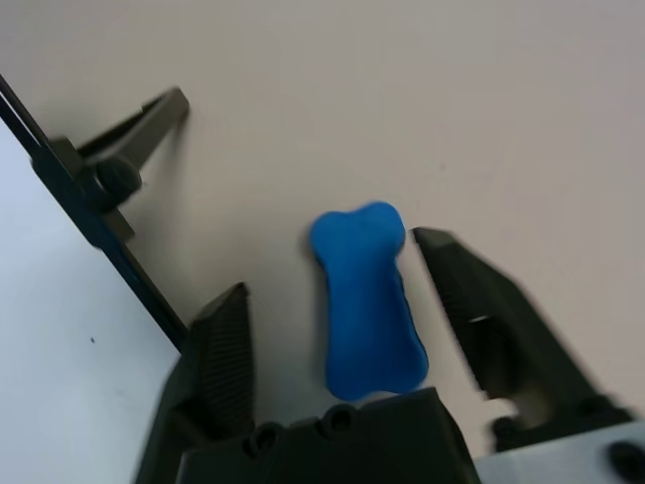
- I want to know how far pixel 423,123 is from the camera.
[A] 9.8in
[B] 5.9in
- [B]
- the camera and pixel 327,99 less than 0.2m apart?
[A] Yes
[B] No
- [A]
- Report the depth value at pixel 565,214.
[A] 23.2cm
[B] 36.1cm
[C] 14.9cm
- [C]
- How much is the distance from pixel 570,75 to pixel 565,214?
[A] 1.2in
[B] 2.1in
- [B]
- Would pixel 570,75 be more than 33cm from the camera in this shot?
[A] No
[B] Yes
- [A]
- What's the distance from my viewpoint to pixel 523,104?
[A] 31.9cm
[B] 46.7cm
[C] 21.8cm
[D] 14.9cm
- [D]
